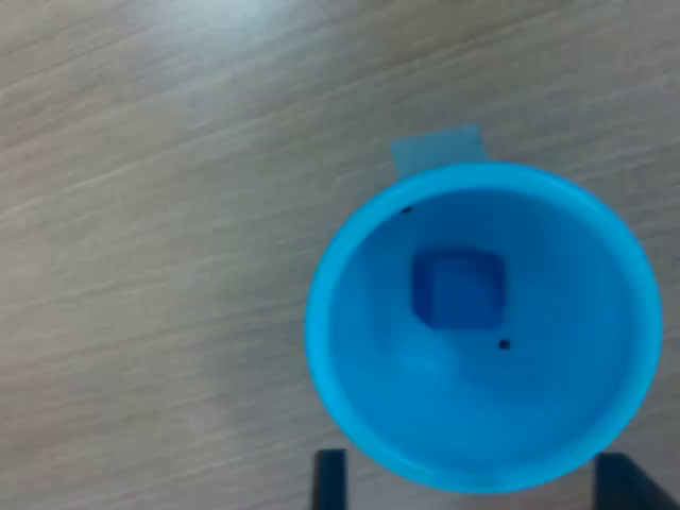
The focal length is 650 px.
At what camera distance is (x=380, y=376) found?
0.768ft

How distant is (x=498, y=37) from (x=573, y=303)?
98mm

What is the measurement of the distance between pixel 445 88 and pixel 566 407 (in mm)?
119

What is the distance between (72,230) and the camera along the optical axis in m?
0.27

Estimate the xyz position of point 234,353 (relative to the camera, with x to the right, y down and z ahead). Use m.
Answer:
(-0.044, 0.041, 0.274)

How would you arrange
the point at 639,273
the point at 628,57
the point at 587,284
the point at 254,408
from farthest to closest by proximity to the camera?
1. the point at 254,408
2. the point at 628,57
3. the point at 587,284
4. the point at 639,273

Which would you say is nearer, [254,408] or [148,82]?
[148,82]

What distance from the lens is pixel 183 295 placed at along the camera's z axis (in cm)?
27.0

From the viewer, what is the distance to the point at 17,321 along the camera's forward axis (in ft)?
0.92

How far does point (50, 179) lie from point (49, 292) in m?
0.05

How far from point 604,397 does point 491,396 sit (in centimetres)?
5.2

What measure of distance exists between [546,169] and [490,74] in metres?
0.04

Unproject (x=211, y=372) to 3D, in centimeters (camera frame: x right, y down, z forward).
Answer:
(-5.4, 4.9, 27.7)

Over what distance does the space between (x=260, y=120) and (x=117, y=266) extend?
0.09 m

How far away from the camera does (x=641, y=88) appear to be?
0.23m

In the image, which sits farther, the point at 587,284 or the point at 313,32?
the point at 313,32

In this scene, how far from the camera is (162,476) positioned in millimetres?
292

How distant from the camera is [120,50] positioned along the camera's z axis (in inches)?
9.72

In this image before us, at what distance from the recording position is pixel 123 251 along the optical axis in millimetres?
267

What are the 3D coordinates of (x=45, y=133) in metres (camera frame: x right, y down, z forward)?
(-0.115, -0.049, 0.257)

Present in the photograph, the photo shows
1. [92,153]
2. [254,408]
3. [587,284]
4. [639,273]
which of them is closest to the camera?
[639,273]

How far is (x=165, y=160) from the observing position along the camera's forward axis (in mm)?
256
